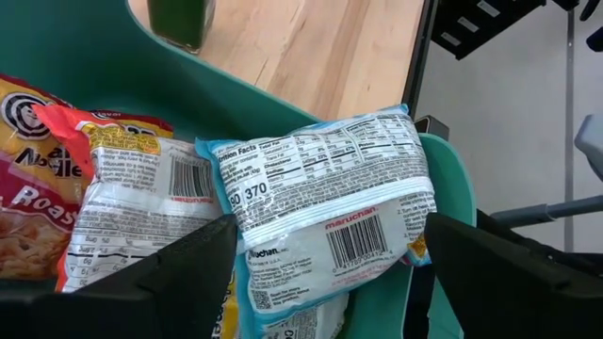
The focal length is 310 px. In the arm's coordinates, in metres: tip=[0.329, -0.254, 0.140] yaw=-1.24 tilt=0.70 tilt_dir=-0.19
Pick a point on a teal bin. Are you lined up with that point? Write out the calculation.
Teal bin: at (282, 104)
Going straight down, the gripper lands at: (289, 232)
Error right in the image ≈ 0.004 m
Error up in the image ≈ 0.083 m
Image right, in the arm's axes = (cos(yaw), sin(yaw)) = (cos(-1.24), sin(-1.24)) = (0.325, -0.946)
Image up, in the arm's axes = (-sin(yaw), cos(yaw)) = (0.946, 0.325)
Move = error right × image right + error up × image up = 0.004 × (0.325, -0.946) + 0.083 × (0.946, 0.325) = (0.080, 0.023) m
Goal = tip + move = (0.329, -0.254) + (0.080, 0.023) = (0.409, -0.231) m
Distance to move = √(0.080² + 0.023²) = 0.083 m
Lined up (within 0.02 m)? 0.083 ≥ 0.02, so no
